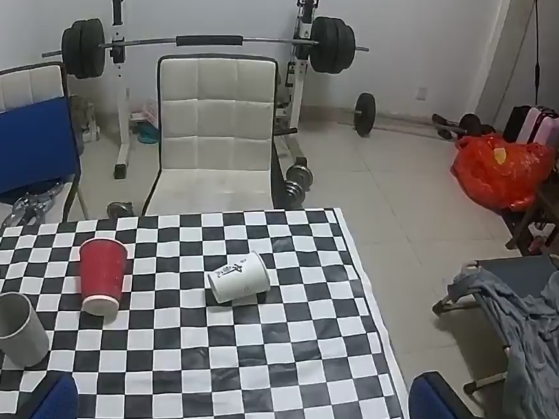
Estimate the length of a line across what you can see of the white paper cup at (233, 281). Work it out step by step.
Real span ~ 10.1 cm
Endpoints: (212, 291), (265, 268)
Span in pixels = sqrt((265 - 212)**2 + (291 - 268)**2) = 58 px
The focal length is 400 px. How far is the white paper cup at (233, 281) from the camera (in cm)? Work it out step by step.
Distance = focal length * real span / span in pixels = 400 * 10.1 / 58 = 69.7 cm
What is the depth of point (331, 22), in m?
1.896
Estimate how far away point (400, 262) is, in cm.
189.1
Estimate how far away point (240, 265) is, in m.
0.702
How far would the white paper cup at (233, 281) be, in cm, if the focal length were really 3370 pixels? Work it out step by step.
Distance = focal length * real span / span in pixels = 3370 * 10.1 / 58 = 586.8 cm
